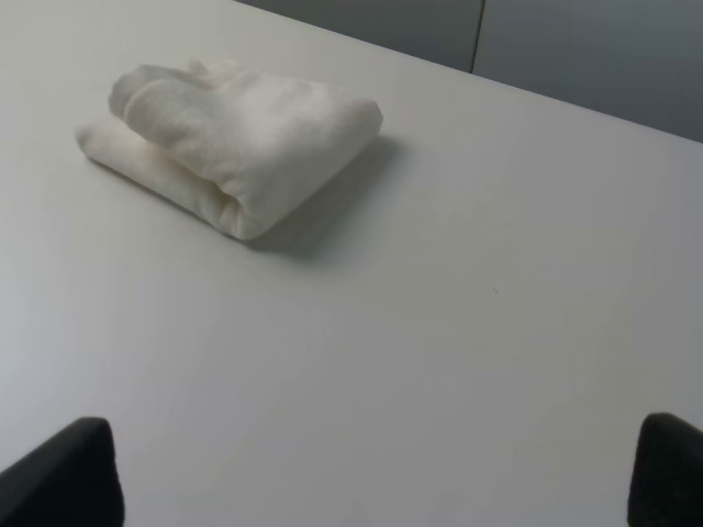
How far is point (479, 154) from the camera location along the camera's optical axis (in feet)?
1.921

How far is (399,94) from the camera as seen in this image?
64.4 cm

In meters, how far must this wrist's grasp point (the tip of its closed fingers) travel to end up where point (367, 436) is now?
0.290

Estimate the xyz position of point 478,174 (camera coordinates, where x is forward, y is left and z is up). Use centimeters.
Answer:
(56.7, -11.0, 8.1)

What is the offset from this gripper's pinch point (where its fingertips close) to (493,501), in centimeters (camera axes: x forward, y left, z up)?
(25.7, -7.7, -10.1)

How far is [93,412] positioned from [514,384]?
0.264 m

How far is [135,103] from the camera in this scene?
0.492 m

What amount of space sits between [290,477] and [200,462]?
5.4 centimetres

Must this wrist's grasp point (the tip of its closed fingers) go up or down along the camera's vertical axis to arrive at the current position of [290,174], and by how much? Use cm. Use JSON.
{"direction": "up", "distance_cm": 10.2}

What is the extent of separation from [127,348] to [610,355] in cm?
32.1

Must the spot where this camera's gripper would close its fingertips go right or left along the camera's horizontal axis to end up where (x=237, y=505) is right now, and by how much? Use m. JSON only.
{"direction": "left", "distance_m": 0.067}

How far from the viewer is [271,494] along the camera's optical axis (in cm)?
37.7

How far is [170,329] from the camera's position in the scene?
45.0cm

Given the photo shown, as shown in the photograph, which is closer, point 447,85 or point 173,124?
point 173,124

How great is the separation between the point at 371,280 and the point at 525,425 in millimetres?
147

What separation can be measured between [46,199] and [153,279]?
12.9 centimetres

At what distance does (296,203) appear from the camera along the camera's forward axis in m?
0.514

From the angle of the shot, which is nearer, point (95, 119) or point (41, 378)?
point (41, 378)

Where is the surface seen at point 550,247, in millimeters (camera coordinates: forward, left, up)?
(511, -155, 16)

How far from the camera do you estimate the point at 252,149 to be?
0.486 meters

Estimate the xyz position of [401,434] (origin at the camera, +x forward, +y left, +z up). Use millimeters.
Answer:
(403, -32, -101)

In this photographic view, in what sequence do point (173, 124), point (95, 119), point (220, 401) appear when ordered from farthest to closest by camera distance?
point (95, 119) > point (173, 124) > point (220, 401)

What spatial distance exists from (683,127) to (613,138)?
20.3cm

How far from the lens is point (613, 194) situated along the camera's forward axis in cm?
55.3

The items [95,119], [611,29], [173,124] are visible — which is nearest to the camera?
[173,124]

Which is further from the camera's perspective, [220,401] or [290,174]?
[290,174]

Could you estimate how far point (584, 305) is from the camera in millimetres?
474
